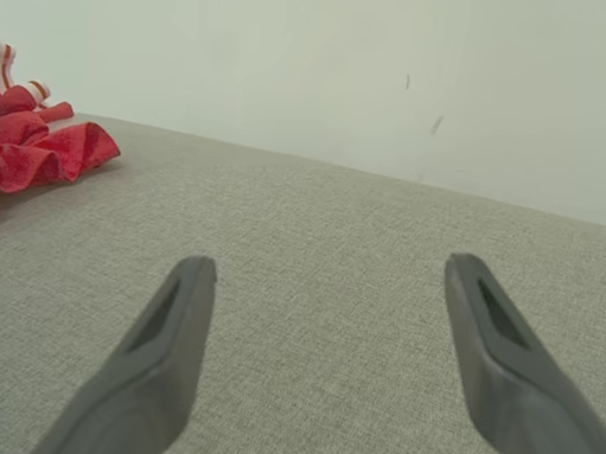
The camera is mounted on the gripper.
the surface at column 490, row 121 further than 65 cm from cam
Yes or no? No
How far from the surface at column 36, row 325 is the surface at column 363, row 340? My estimate is 15.0 cm.
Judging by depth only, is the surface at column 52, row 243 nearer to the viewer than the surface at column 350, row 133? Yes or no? Yes
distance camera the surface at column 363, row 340 24.5 cm or so.
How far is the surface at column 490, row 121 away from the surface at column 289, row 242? They're about 26.8 cm apart.
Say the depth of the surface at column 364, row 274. 30.0 cm from the camera.
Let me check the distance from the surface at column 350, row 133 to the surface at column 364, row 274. Around 31.6 cm, point to point.
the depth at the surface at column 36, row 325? It's about 27.5 cm away.
